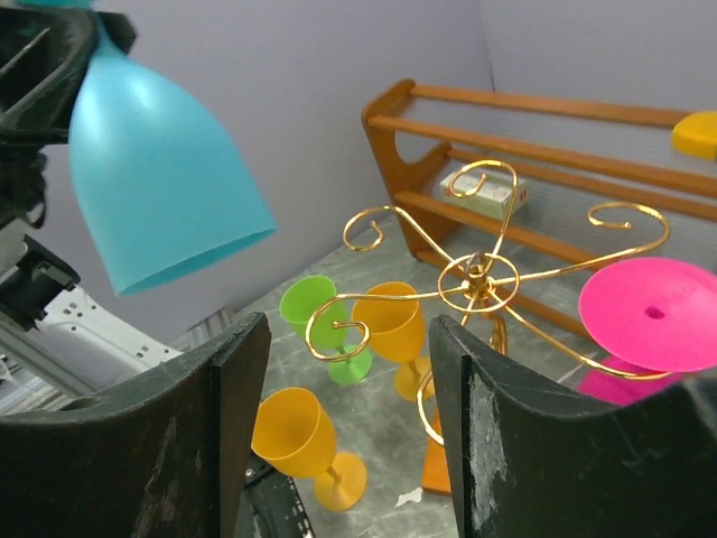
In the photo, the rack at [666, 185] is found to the right of the gripper.
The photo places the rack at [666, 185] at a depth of 14 inches.
